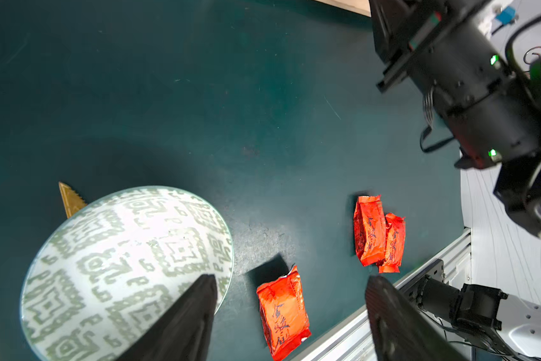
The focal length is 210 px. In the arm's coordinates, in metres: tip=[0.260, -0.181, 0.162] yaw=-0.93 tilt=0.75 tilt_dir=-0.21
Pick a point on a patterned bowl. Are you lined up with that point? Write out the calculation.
Patterned bowl: at (124, 256)
Where the gripper would land if lowered vertically: (225, 234)
Error right in the picture ≈ -0.068 m
Error up in the picture ≈ -0.016 m
Picture right, in the arm's axes = (cos(yaw), sin(yaw)) = (cos(-0.93), sin(-0.93)) = (0.598, -0.802)
Picture up, in the arm's axes = (-sin(yaw), cos(yaw)) = (0.802, 0.598)
Move = error right × picture right + error up × picture up = -0.068 × (0.598, -0.802) + (-0.016) × (0.802, 0.598) = (-0.053, 0.045) m
New position = tip + move = (0.260, -0.181) + (-0.053, 0.045) = (0.207, -0.136) m
Distance to move = √((-0.053)² + 0.045²) = 0.070 m
Lined up (within 0.02 m)? 0.070 ≥ 0.02, so no
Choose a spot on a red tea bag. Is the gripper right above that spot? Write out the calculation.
Red tea bag: at (396, 225)
Where the gripper would land if lowered vertically: (225, 234)
Error right in the picture ≈ 0.304 m
Error up in the picture ≈ -0.046 m, ignoring height (the point only appears above the landing spot because of the viewpoint)
Picture right, in the arm's axes = (cos(yaw), sin(yaw)) = (cos(-0.93), sin(-0.93)) = (0.598, -0.802)
Picture up, in the arm's axes = (-sin(yaw), cos(yaw)) = (0.802, 0.598)
Move = error right × picture right + error up × picture up = 0.304 × (0.598, -0.802) + (-0.046) × (0.802, 0.598) = (0.145, -0.271) m
New position = tip + move = (0.260, -0.181) + (0.145, -0.271) = (0.405, -0.452) m
Distance to move = √(0.145² + (-0.271)²) = 0.307 m
Lined up (within 0.02 m)? 0.307 ≥ 0.02, so no
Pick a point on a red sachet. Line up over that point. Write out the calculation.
Red sachet: at (284, 314)
Where the gripper would land if lowered vertically: (225, 234)
Error right in the picture ≈ 0.073 m
Error up in the picture ≈ -0.104 m
Picture right, in the arm's axes = (cos(yaw), sin(yaw)) = (cos(-0.93), sin(-0.93)) = (0.598, -0.802)
Picture up, in the arm's axes = (-sin(yaw), cos(yaw)) = (0.802, 0.598)
Move = error right × picture right + error up × picture up = 0.073 × (0.598, -0.802) + (-0.104) × (0.802, 0.598) = (-0.040, -0.121) m
New position = tip + move = (0.260, -0.181) + (-0.040, -0.121) = (0.220, -0.302) m
Distance to move = √((-0.040)² + (-0.121)²) = 0.127 m
Lined up before the move (within 0.02 m)? 0.127 ≥ 0.02, so no
